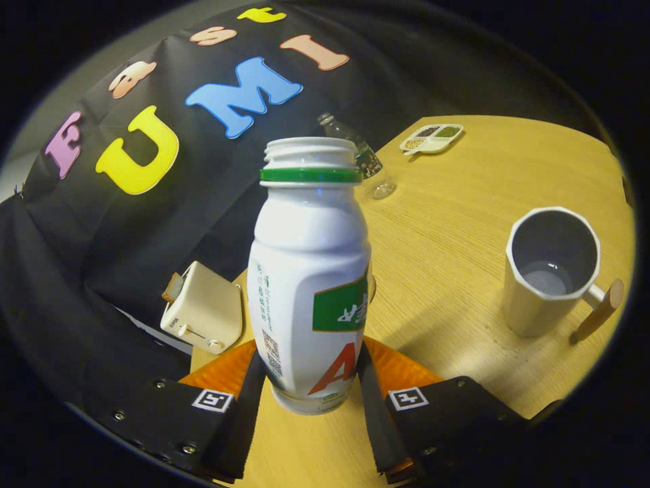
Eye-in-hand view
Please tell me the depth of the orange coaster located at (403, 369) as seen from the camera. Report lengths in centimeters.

9.1 centimeters

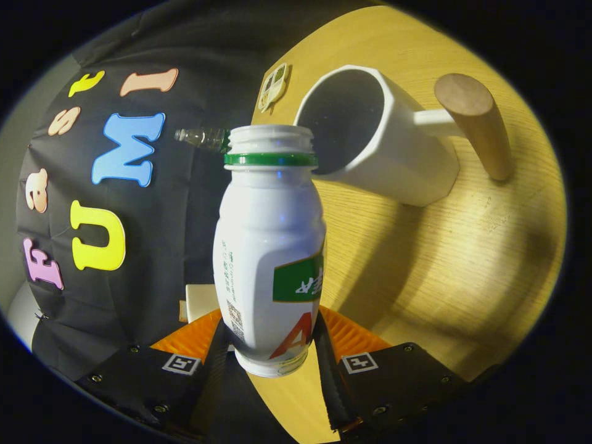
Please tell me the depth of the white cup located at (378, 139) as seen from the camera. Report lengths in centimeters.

7.1 centimeters

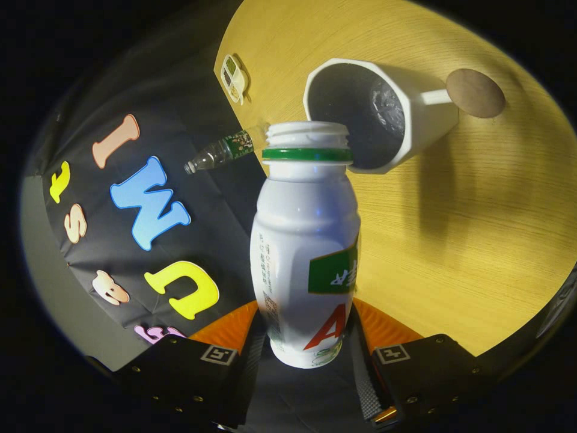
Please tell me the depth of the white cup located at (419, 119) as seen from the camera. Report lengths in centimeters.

6.7 centimeters

